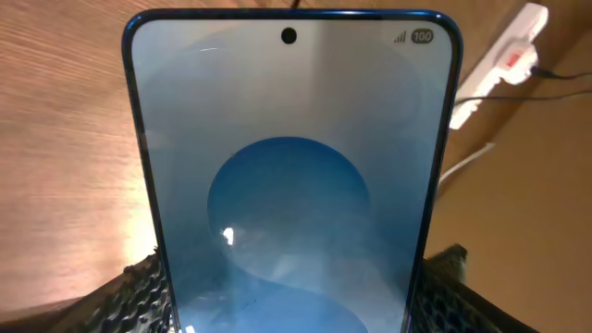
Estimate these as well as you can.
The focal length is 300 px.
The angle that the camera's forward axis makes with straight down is 55°.
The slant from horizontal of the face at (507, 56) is 71°.
